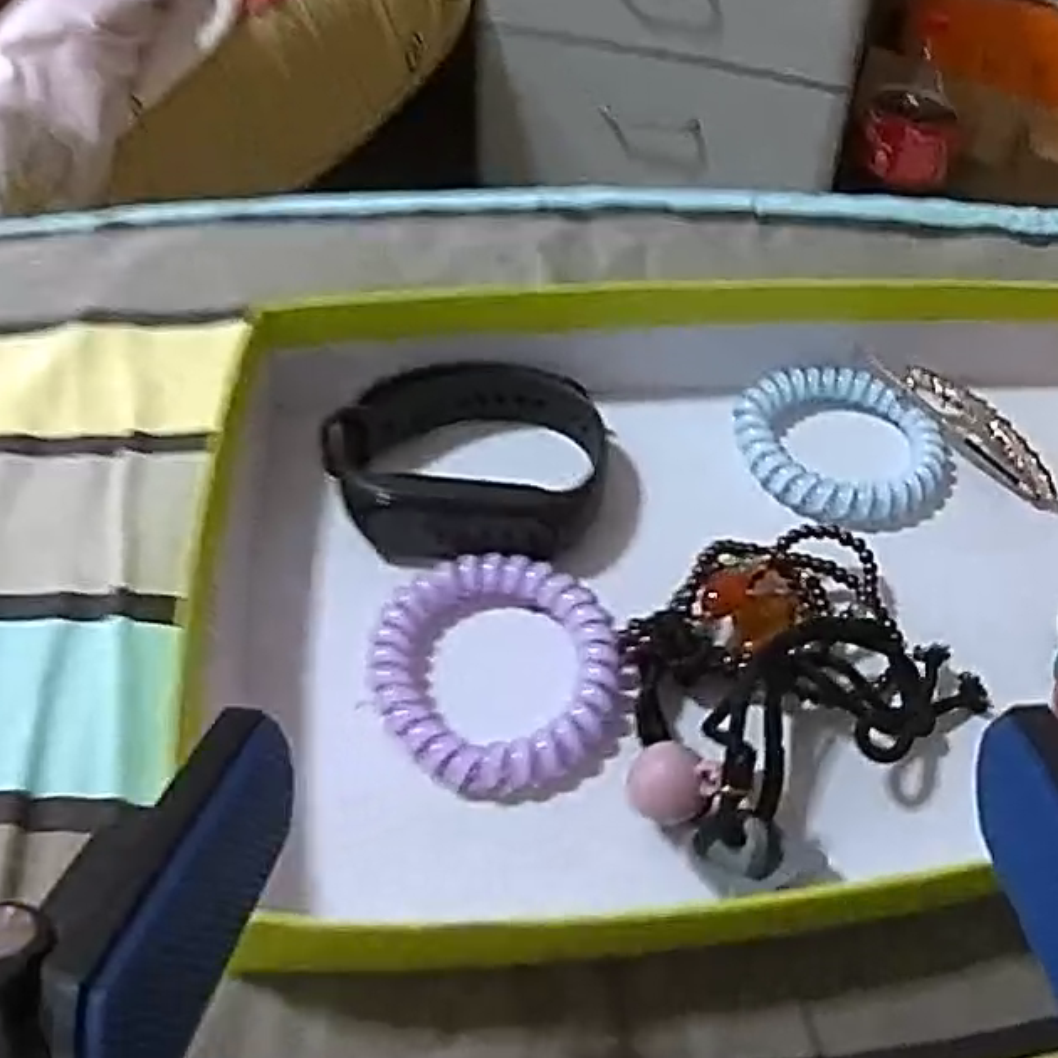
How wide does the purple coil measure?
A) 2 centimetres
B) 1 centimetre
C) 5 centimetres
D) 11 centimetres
C
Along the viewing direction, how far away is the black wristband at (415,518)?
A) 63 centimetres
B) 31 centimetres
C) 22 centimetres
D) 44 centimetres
C
